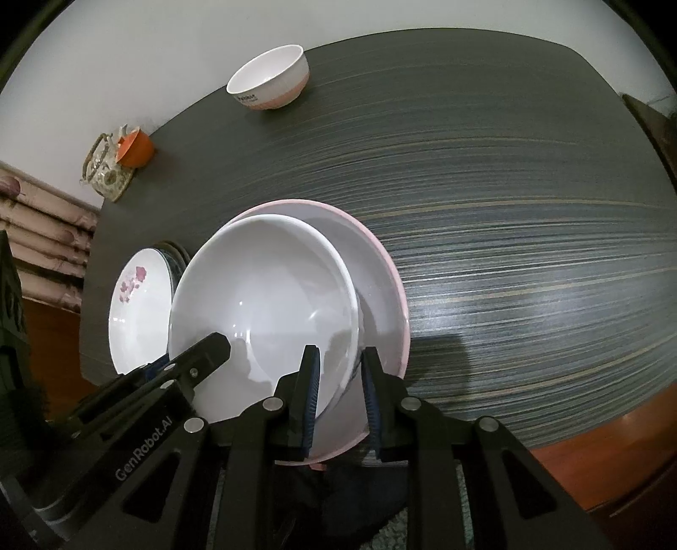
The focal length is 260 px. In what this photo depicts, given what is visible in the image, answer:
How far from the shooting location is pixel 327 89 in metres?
0.271

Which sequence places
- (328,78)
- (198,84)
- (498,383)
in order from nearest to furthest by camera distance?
1. (498,383)
2. (328,78)
3. (198,84)

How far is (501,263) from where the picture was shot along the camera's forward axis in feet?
0.568

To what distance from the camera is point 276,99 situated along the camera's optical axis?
252 mm

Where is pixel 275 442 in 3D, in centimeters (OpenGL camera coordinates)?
(-1.9, -4.5, -6.3)

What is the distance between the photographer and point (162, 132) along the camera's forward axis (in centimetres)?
41.6

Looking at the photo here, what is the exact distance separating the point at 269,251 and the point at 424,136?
0.187 meters

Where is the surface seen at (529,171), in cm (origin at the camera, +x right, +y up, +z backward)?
(17.4, 10.5, -17.6)

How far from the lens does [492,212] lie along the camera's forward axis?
18.3 centimetres

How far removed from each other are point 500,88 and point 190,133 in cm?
49.3

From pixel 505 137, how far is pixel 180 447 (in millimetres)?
313

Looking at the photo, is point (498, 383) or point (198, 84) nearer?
point (498, 383)

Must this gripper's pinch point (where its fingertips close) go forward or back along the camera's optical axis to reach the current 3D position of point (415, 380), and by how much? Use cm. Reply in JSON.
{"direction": "forward", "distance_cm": 4.8}

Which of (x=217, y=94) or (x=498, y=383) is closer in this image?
(x=498, y=383)

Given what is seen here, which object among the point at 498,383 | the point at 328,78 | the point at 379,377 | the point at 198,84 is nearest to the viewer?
the point at 379,377

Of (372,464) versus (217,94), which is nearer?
(372,464)

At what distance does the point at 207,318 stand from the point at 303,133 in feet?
0.740

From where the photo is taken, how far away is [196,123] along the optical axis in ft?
1.184

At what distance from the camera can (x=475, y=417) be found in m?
0.156

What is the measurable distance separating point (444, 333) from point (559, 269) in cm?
11.4

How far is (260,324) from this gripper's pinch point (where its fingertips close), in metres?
0.065

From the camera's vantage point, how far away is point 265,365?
16.4 centimetres

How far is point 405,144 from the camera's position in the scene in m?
0.220

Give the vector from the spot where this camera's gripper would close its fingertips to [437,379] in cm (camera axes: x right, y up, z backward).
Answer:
(6.9, -3.2, -4.3)

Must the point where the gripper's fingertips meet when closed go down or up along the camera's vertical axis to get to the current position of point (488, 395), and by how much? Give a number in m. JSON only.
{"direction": "down", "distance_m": 0.044}

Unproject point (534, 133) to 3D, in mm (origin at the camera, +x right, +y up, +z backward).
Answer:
(200, 156, -179)

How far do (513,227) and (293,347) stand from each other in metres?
0.191
